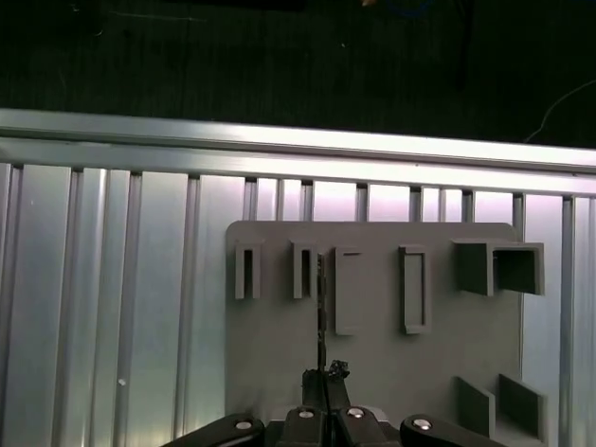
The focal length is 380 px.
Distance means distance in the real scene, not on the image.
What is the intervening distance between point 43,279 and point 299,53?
988mm

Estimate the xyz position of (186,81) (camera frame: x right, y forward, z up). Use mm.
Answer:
(-309, 1038, 392)

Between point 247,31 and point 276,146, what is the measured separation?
0.941 m

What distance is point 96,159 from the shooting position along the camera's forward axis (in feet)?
0.838

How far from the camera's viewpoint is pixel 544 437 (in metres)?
0.225

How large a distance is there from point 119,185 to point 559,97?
1.325m

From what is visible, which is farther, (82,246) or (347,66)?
(347,66)

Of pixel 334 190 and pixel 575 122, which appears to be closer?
pixel 334 190

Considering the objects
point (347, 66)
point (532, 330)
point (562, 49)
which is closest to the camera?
point (532, 330)

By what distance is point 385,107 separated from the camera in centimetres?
107.8

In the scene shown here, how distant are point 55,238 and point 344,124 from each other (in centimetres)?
91.2

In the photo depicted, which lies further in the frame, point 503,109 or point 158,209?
point 503,109

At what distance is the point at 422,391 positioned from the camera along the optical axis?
0.260m

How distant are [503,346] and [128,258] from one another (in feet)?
0.888

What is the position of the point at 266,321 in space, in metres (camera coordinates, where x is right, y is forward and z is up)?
(-0.021, 0.254, -0.067)

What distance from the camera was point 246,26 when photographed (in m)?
1.061

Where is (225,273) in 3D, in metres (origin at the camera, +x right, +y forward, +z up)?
(-0.050, 0.257, -0.034)

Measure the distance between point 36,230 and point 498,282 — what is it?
1.059 feet

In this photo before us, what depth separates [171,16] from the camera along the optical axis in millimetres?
1046

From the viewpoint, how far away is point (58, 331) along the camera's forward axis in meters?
0.247

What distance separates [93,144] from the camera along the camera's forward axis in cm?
25.7

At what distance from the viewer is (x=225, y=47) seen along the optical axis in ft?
3.451

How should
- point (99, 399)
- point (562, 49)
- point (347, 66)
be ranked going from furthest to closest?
point (562, 49), point (347, 66), point (99, 399)
